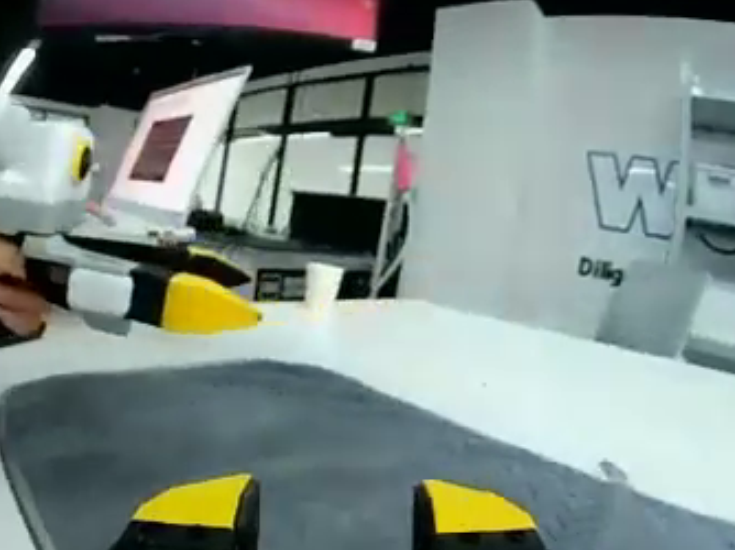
The 3D distance between the spot at (694, 452) and the spot at (9, 392) comes to 65.2 cm.
The spot at (331, 148) and the spot at (678, 130) sit about 339.2 cm from each other.
From the viewpoint of this photo, the spot at (694, 452) is 38.3 cm away.
The spot at (678, 130) is more remote from the camera than the spot at (317, 377) by 197.9 cm.
A straight line from the spot at (317, 377) to the spot at (639, 115) would be 310.0 cm long.
From the lens, the spot at (331, 148) is about 478.2 cm away.
